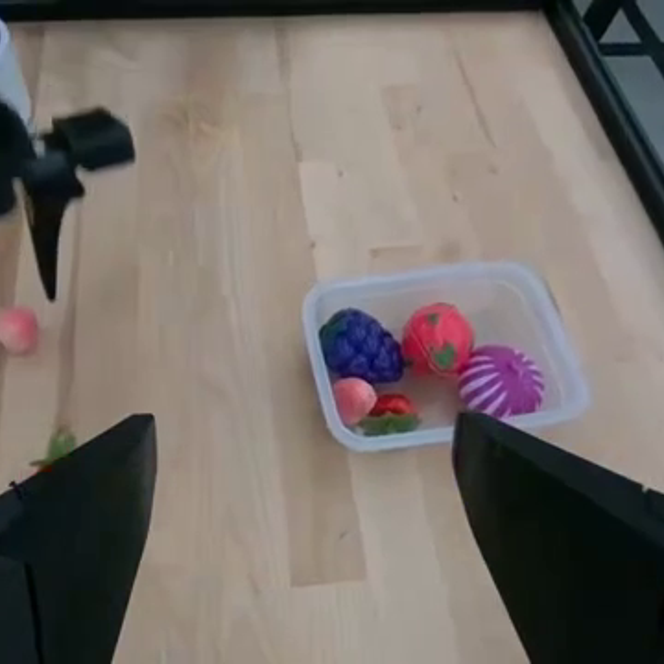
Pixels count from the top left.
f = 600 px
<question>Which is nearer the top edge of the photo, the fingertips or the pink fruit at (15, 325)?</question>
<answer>the pink fruit at (15, 325)</answer>
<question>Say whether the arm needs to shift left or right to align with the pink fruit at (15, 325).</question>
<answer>left</answer>
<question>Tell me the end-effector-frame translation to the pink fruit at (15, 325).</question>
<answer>left by 17.2 centimeters, then down by 8.5 centimeters, then forward by 29.5 centimeters</answer>
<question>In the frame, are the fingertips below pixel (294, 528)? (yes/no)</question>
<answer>no</answer>
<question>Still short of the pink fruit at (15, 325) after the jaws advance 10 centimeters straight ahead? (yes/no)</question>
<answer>yes</answer>
